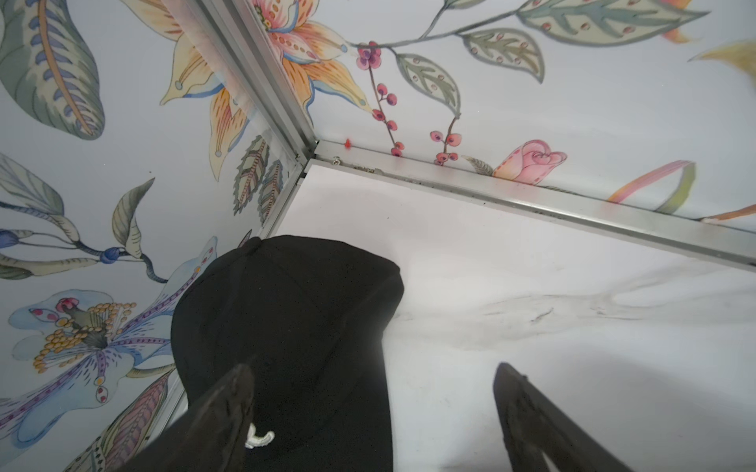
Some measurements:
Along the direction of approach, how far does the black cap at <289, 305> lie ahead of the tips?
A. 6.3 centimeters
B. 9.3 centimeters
A
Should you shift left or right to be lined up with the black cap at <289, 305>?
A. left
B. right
A
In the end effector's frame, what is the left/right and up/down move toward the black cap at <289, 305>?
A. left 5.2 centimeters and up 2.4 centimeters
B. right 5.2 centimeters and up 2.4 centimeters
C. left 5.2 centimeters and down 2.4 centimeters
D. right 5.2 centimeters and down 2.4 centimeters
C
